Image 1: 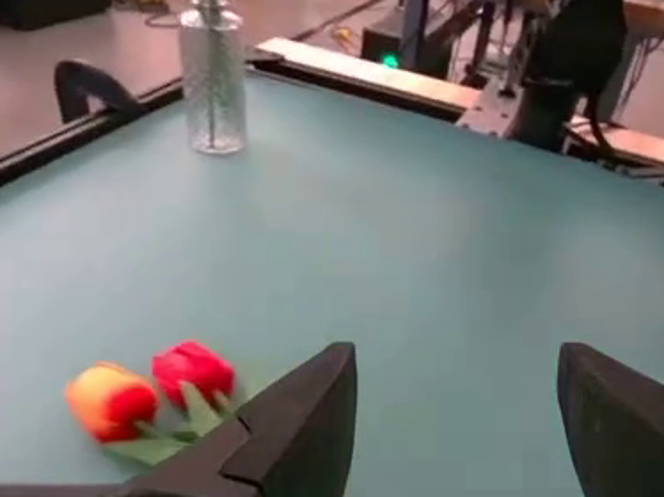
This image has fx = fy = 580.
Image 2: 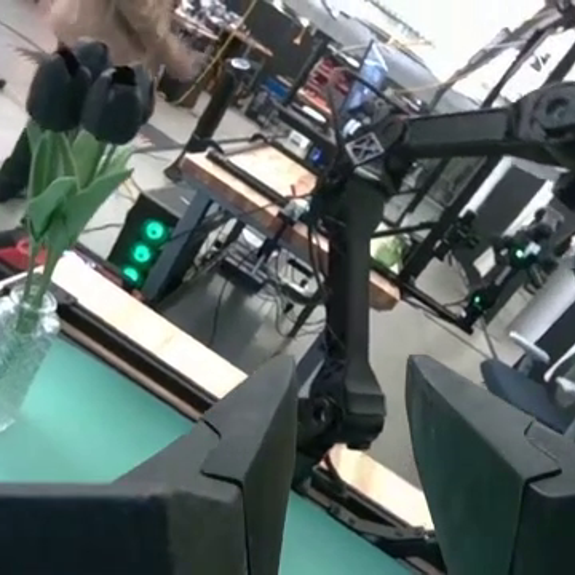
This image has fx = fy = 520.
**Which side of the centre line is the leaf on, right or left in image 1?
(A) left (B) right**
A

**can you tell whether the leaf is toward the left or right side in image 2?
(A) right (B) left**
B

